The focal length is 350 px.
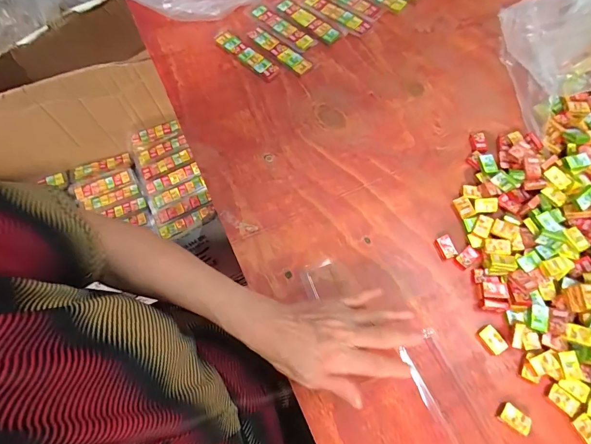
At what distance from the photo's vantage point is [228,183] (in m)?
0.458

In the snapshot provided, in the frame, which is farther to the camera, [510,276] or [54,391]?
[510,276]

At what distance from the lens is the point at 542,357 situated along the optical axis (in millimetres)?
346

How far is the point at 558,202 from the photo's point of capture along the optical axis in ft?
1.325

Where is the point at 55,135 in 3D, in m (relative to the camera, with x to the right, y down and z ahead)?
(-0.493, -0.179, 0.724)

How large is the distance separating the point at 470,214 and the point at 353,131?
182 millimetres

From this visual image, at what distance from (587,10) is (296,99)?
360 millimetres

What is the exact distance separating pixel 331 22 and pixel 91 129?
536 mm

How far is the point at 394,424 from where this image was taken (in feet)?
1.129

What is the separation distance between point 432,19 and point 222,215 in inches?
17.49

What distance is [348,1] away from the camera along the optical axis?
55.4 cm

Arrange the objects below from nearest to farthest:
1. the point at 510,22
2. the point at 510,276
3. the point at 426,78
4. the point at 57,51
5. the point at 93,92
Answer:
the point at 510,276 < the point at 510,22 < the point at 426,78 < the point at 93,92 < the point at 57,51

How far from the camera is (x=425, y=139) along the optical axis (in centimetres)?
46.6

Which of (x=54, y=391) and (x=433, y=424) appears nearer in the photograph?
(x=54, y=391)

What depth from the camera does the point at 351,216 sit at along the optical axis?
1.391 ft

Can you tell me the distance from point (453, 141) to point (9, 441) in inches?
19.58

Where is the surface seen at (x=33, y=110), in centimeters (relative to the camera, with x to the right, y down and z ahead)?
(-49.8, -21.4, 67.0)

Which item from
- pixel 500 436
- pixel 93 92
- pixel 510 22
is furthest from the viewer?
pixel 93 92

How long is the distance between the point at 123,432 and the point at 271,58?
1.581ft

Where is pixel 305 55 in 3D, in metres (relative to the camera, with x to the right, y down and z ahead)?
(0.016, -0.252, 0.524)

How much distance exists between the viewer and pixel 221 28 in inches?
21.75

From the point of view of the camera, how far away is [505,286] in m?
0.372

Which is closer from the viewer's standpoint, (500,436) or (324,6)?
(500,436)
